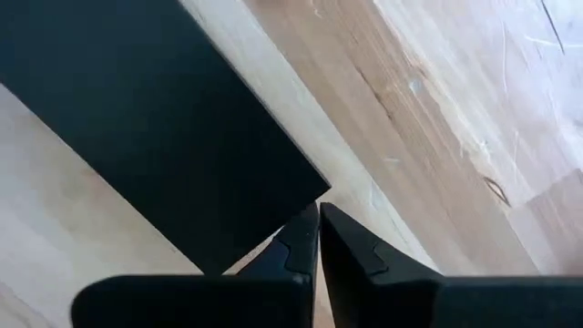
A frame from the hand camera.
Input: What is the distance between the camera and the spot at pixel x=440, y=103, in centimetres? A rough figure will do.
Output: 14 centimetres
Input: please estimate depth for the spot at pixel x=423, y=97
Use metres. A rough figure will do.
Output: 0.13 metres
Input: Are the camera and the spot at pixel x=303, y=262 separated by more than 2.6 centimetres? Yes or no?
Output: yes
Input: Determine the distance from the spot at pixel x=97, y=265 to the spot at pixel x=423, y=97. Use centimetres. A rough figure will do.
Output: 18 centimetres
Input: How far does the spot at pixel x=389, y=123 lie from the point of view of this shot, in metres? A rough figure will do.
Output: 0.14 metres
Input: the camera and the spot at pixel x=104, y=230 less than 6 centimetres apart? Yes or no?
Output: no
